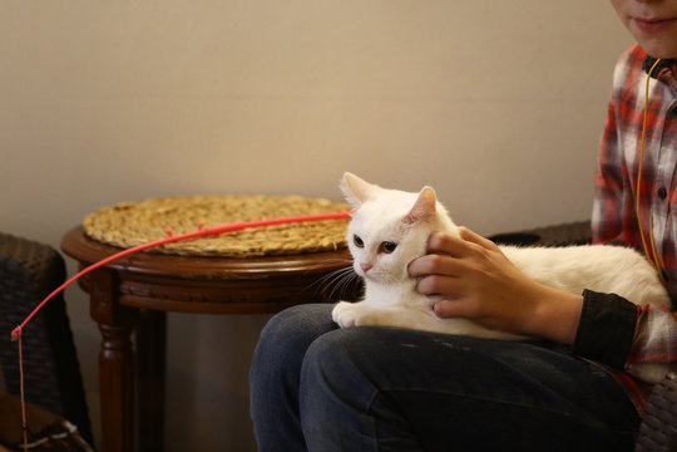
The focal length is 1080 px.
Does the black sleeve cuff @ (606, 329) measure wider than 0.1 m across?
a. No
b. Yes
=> a. No
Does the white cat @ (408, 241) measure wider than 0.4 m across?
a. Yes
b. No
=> b. No
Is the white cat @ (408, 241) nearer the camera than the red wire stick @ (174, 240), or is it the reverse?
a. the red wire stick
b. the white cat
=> b. the white cat
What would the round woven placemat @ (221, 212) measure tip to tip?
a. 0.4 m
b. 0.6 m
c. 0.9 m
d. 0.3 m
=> a. 0.4 m
